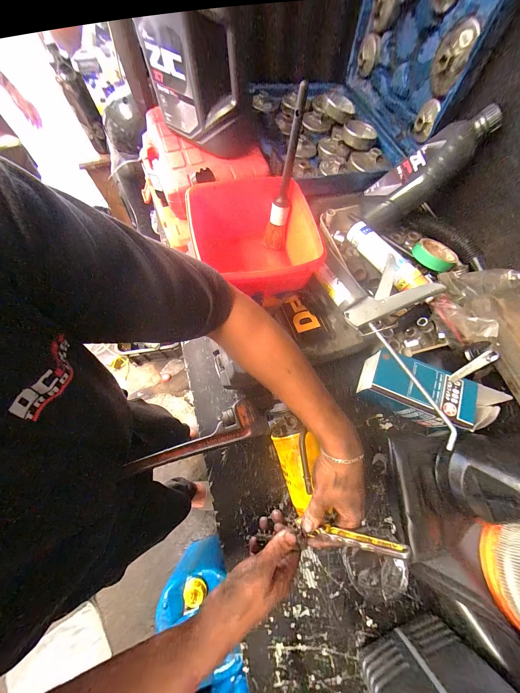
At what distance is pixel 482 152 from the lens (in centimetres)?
46.8

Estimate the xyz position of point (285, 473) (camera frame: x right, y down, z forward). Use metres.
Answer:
(0.039, 0.198, 0.373)

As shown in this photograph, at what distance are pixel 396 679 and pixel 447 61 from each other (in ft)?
3.187

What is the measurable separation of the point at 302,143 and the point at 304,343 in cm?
50.7

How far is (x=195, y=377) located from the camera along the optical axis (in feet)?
1.628

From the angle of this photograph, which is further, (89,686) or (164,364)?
(164,364)

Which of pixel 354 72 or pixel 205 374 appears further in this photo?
pixel 354 72

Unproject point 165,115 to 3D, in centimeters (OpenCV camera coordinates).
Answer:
(-21.1, -51.6, 53.6)

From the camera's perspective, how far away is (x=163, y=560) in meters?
1.095

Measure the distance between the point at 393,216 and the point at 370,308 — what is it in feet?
0.936

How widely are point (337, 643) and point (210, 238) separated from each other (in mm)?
712

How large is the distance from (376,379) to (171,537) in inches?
49.47

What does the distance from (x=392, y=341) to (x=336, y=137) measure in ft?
1.637

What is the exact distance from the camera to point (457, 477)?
365 mm

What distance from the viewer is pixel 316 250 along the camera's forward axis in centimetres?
37.6

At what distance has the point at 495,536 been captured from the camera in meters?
0.367

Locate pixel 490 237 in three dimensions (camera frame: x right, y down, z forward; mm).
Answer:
(471, -224, 490)

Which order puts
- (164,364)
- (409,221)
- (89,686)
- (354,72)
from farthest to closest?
(164,364) → (354,72) → (409,221) → (89,686)

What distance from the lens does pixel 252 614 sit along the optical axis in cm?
26.1

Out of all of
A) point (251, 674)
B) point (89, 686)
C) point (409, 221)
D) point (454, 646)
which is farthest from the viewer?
point (409, 221)

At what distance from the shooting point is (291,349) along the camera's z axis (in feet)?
0.974

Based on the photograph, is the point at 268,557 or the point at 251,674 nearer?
the point at 268,557

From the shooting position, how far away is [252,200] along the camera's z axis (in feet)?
1.415
